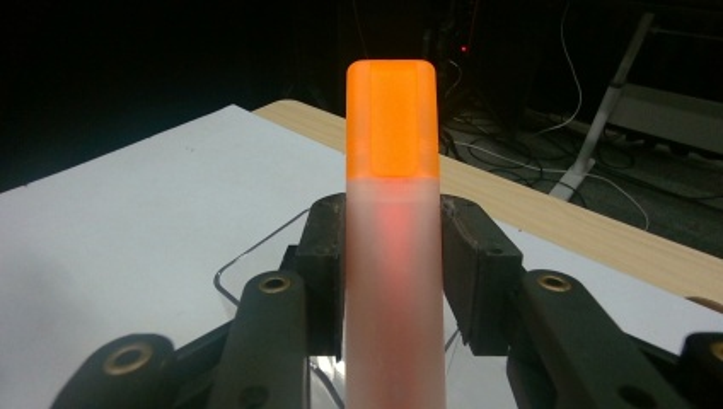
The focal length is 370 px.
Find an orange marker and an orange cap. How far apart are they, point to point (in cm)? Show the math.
Orange marker: at (394, 331), depth ≈ 8.8 cm
Orange cap: at (393, 150), depth ≈ 9.3 cm
Offset across the image ≈ 4.4 cm
Depth offset = 9.3 - 8.8 = 0.5 cm
Total distance = sqrt(offset across the image^2 + depth offset^2) = sqrt(4.4^2 + 0.5^2) = 4.4 cm
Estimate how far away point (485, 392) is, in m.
0.21
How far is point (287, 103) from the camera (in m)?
0.56
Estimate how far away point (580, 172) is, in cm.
144.7
